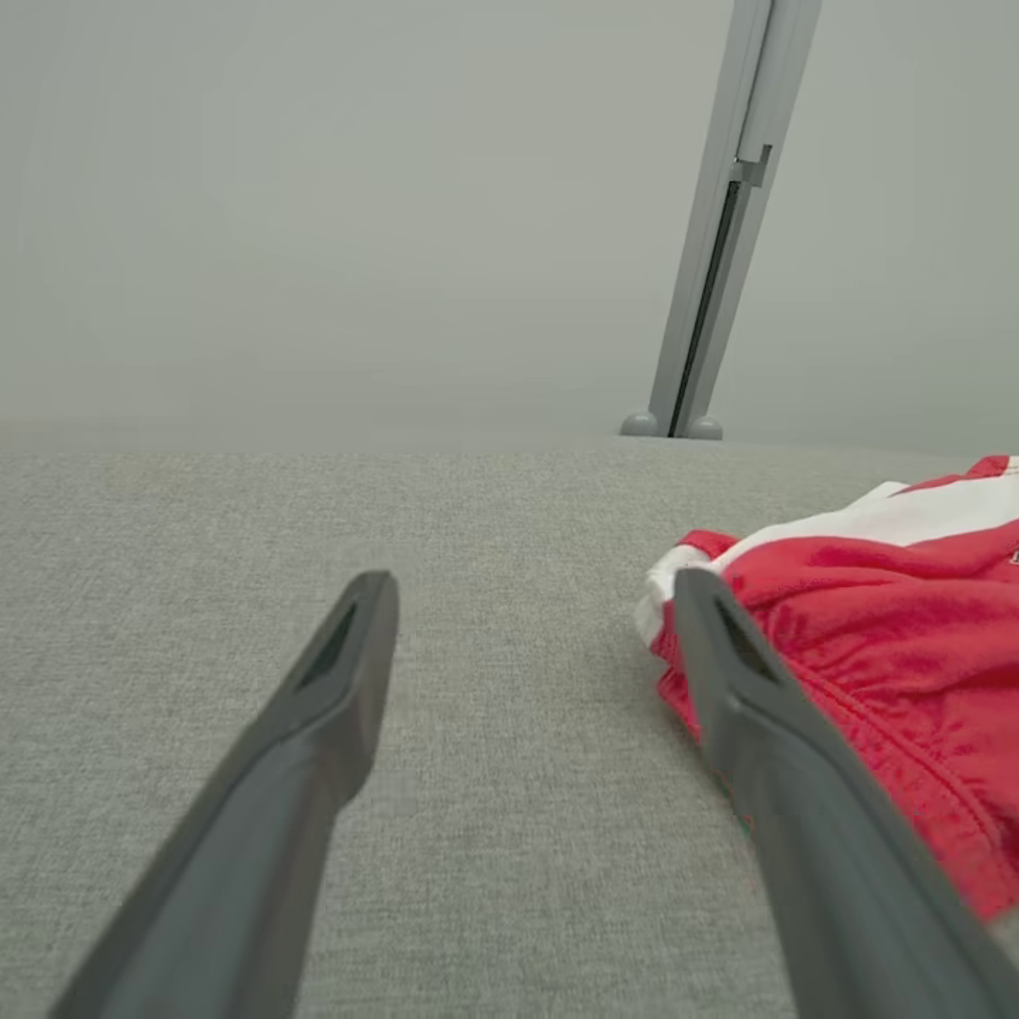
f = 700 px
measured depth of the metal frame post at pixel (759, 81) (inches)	22.8
